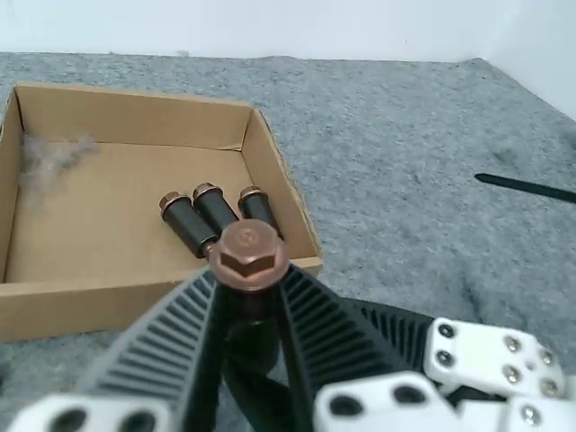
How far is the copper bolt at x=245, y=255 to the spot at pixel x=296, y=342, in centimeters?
3.2 centimeters.
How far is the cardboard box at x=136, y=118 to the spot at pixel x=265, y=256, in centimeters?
24.5 centimeters.
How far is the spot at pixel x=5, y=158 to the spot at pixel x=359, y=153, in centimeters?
29.6 centimeters.
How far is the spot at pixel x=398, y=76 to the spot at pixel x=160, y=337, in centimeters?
55.5 centimeters.
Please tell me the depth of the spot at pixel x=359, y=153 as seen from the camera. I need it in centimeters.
41.2 centimeters.
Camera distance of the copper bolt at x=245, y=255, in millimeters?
116 millimeters.
